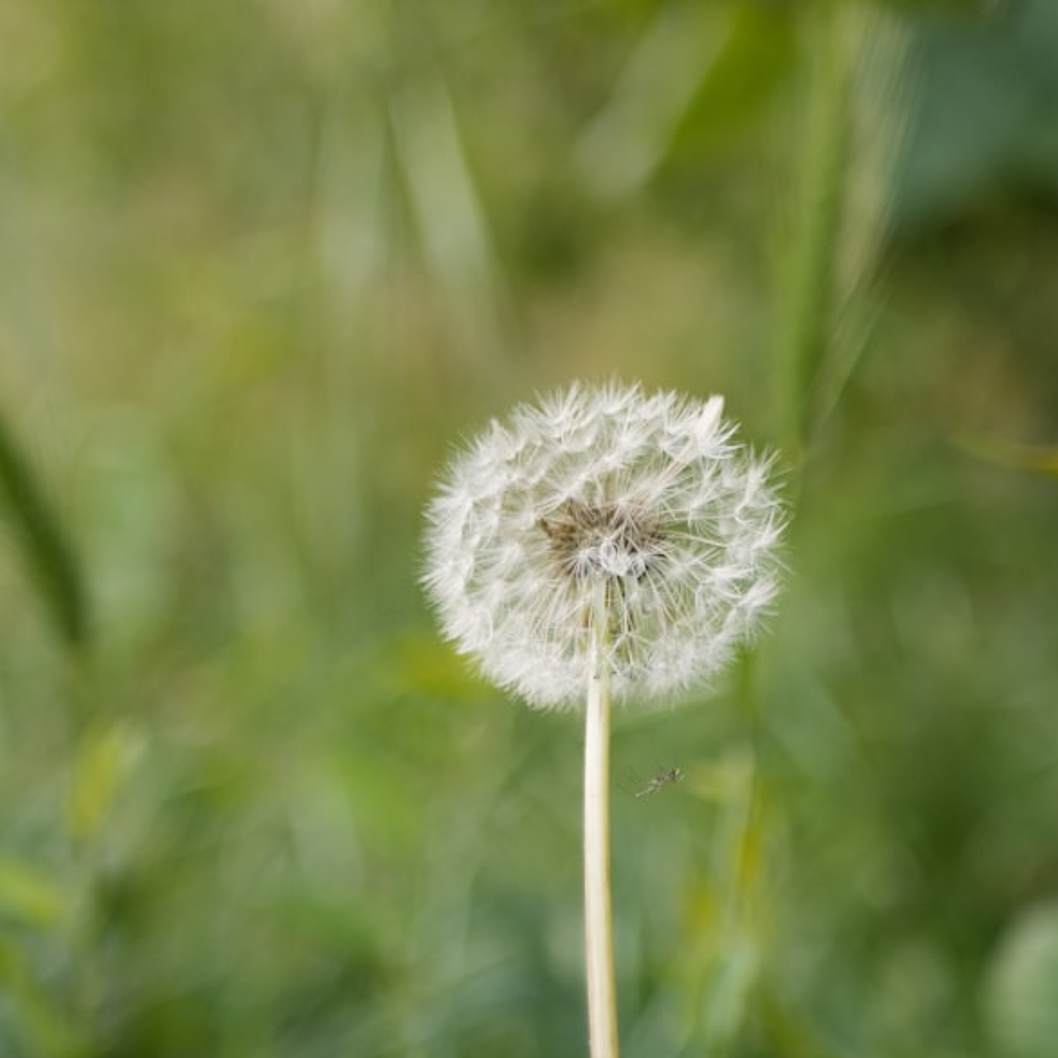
check: width of the dandelion seed at 607,540 < 0.018 meters? Write 1 for yes and 0 for no.
0
